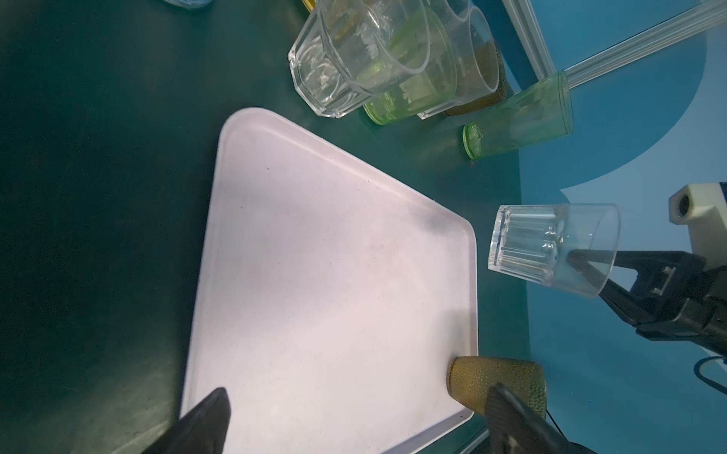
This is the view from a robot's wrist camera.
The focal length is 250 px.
Estimate the distance from the fingertips to the tall green tumbler at <534, 117>. Around 0.436 metres, I'd say.
